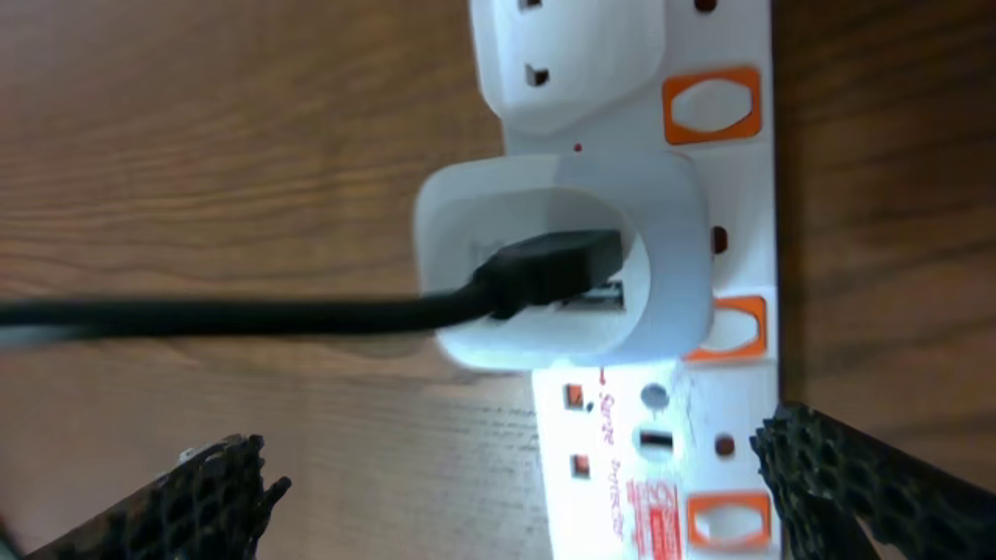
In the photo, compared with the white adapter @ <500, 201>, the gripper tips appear lower.
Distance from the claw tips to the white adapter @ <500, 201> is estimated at 5.2 centimetres.
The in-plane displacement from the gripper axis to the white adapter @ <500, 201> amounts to 0.2 centimetres right and 4.1 centimetres up.
